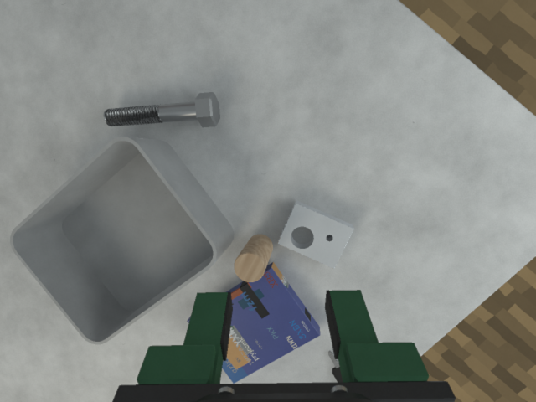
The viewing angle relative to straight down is 12 deg.
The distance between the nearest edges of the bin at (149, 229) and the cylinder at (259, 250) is 18 mm.
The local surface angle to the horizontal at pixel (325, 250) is 0 deg.
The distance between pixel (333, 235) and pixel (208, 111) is 185 mm.
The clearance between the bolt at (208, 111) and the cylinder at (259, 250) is 129 mm.
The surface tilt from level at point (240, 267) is 0 deg.
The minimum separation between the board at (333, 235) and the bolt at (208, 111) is 119 mm.
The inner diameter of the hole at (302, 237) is 25 mm.
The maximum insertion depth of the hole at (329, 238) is 14 mm.
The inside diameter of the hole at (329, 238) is 8 mm.
